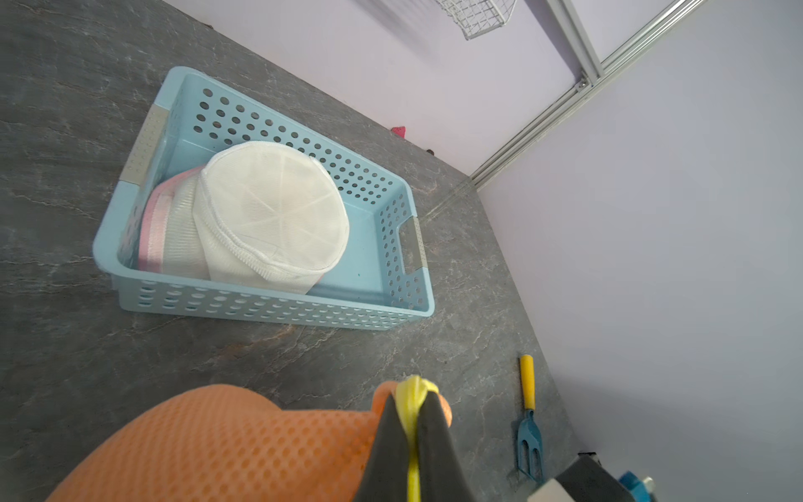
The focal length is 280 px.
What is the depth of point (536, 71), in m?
0.661
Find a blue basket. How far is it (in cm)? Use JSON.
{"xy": [374, 291], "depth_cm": 40.5}
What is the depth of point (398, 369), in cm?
37.5
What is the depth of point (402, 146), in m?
0.680
